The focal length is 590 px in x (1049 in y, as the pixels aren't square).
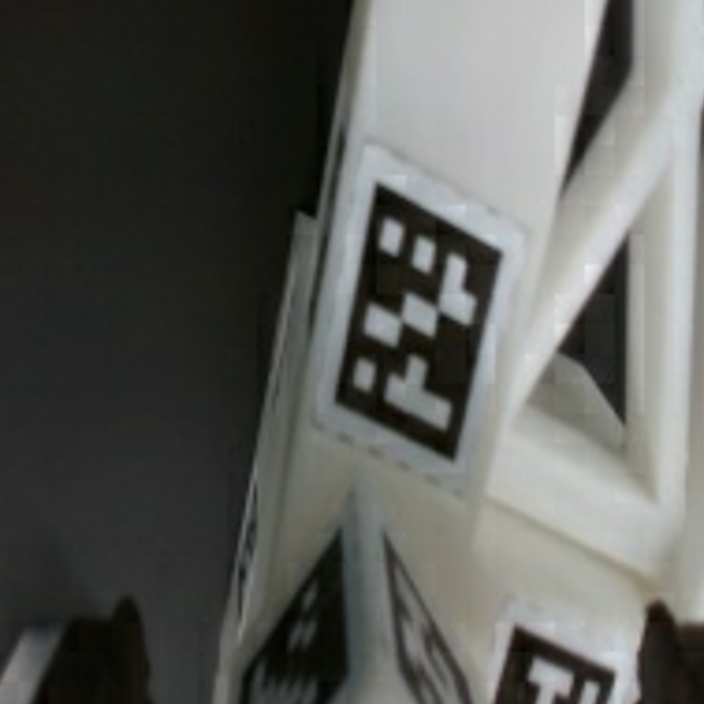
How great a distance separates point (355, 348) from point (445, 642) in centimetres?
2.8

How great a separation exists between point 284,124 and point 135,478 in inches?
3.33

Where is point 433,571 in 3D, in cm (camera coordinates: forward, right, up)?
(9.7, 1.3, -2.0)

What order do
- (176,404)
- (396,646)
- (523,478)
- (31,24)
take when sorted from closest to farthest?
(396,646), (523,478), (31,24), (176,404)

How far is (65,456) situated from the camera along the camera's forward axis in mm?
196

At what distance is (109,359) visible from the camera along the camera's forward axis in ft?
0.63

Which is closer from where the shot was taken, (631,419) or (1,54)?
(631,419)

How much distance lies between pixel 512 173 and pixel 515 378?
0.071 feet

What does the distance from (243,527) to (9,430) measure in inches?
3.07

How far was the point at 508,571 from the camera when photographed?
99 millimetres

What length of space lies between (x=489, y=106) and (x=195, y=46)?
11.4 centimetres

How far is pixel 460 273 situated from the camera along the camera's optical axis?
0.09 metres

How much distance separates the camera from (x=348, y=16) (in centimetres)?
17.4

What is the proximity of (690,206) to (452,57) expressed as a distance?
4.8 cm

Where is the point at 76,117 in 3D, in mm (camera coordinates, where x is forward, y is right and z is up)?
(175, -82, 39)

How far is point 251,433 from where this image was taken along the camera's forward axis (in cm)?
19.9

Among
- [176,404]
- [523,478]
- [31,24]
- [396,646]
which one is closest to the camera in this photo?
[396,646]

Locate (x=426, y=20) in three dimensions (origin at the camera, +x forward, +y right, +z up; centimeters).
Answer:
(8.2, 1.0, 2.6)

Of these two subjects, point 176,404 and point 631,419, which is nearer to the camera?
point 631,419

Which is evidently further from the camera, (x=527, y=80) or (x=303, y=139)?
(x=303, y=139)

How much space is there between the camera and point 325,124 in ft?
0.59

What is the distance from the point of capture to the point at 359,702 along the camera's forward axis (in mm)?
64

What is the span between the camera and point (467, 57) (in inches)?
3.29
